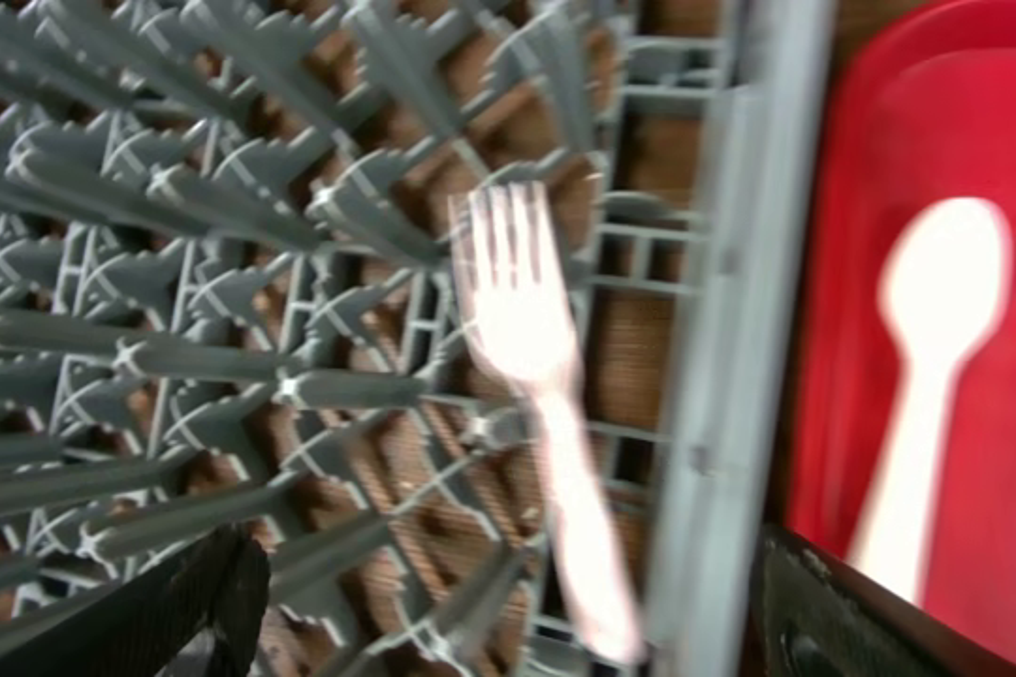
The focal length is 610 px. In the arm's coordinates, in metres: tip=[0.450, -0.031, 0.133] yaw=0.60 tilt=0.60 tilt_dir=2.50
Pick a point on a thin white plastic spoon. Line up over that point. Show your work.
Thin white plastic spoon: pixel (945, 281)
Spot straight below the gripper: (580, 477)
Gap right in the image ≈ 0.119 m
Gap up in the image ≈ 0.066 m
Image right, in the arm's axes = (cos(yaw), sin(yaw)) = (cos(0.60), sin(0.60)) = (0.825, 0.565)
Image up, in the arm's axes = (-sin(yaw), cos(yaw)) = (-0.565, 0.825)
Move = gap right × image right + gap up × image up = 0.119 × (0.825, 0.565) + 0.066 × (-0.565, 0.825) = (0.061, 0.122) m
Goal = tip + move = (0.450, -0.031) + (0.061, 0.122) = (0.511, 0.091) m
Distance to move = √(0.061² + 0.122²) = 0.136 m
Lined up to begin with (within 0.02 m)? 0.136 ≥ 0.02, so no
